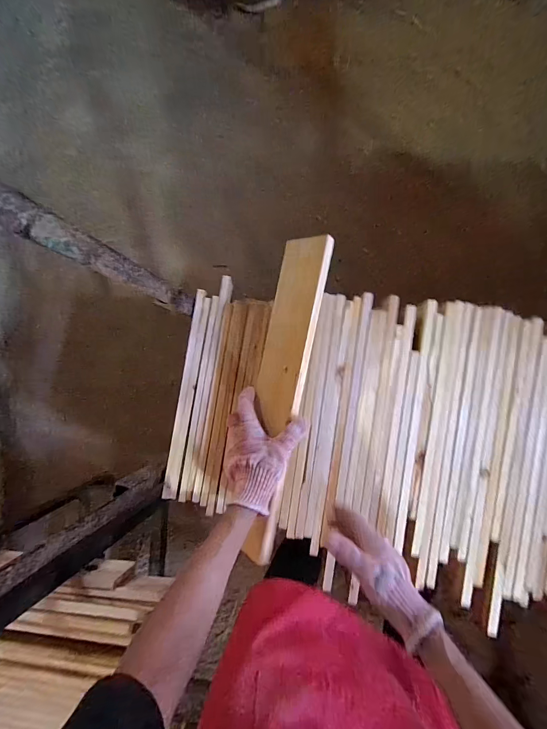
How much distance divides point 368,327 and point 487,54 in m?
1.22

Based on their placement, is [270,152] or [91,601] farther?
[270,152]

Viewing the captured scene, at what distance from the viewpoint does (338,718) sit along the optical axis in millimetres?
464

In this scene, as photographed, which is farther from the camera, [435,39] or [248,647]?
[435,39]

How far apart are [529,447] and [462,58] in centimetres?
134.8

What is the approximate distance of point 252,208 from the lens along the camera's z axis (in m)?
1.15

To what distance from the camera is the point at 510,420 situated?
2.015 feet

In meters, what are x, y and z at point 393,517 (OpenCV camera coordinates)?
(0.230, 0.294, 0.632)

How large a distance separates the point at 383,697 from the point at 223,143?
1496 mm

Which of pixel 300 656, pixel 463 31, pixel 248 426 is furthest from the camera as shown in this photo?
pixel 463 31

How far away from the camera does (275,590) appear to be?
639 millimetres

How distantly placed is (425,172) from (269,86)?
0.59 m

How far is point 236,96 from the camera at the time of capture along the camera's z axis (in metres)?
1.14

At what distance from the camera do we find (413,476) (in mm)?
632

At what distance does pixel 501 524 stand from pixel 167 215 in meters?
1.29

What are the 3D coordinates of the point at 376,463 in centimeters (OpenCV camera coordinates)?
(20.1, 19.3, 63.8)

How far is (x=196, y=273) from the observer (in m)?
1.17

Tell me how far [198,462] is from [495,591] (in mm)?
634

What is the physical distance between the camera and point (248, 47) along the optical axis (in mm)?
1100

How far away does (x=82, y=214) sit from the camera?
1244mm

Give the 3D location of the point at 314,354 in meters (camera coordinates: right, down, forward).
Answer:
(0.083, -0.020, 0.662)

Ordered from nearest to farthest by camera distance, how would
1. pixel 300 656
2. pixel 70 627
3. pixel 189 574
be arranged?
pixel 189 574 < pixel 300 656 < pixel 70 627

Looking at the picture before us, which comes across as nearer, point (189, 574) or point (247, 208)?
point (189, 574)
